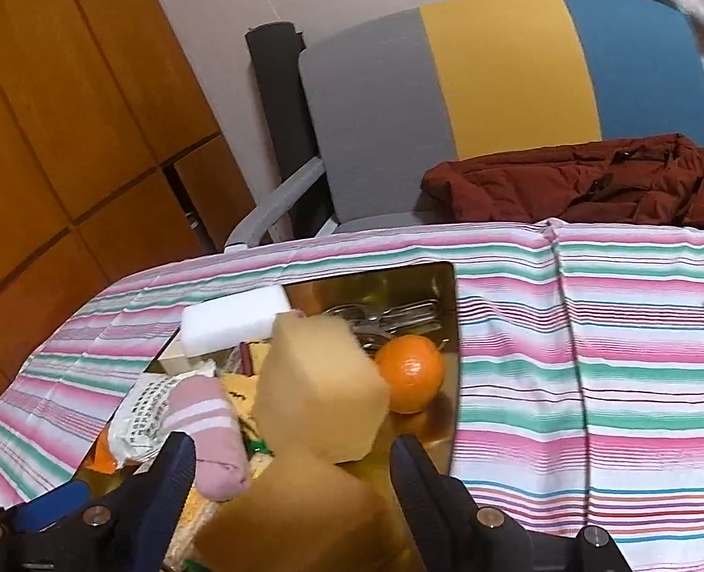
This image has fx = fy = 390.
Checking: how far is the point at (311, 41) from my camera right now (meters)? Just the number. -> 1.097
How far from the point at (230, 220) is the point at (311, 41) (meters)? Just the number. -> 0.735
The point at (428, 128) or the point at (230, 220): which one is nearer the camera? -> point at (428, 128)
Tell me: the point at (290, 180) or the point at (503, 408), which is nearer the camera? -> point at (503, 408)
